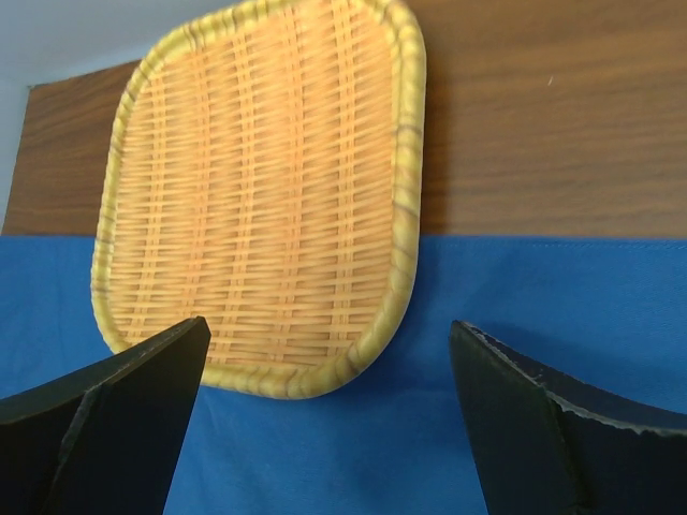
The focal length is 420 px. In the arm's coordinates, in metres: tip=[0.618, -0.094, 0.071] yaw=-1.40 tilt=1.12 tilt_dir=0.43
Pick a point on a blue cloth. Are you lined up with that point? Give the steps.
Blue cloth: at (593, 308)
Where the gripper would land, going straight down: (362, 332)
Gap right in the picture ≈ 0.085 m
Gap up in the picture ≈ 0.007 m
Picture right, in the arm's axes = (cos(yaw), sin(yaw)) = (cos(-1.40), sin(-1.40)) = (0.170, -0.985)
Picture up, in the arm's axes = (-sin(yaw), cos(yaw)) = (0.985, 0.170)
Move = gap right · picture right + gap up · picture up = 0.085 · (0.170, -0.985) + 0.007 · (0.985, 0.170) = (0.021, -0.083) m
Target = tip + move = (0.618, -0.094) + (0.021, -0.083) = (0.639, -0.177) m
Distance to move = √(0.021² + (-0.083)²) = 0.086 m
Lined up (within 0.02 m)? 0.086 ≥ 0.02, so no
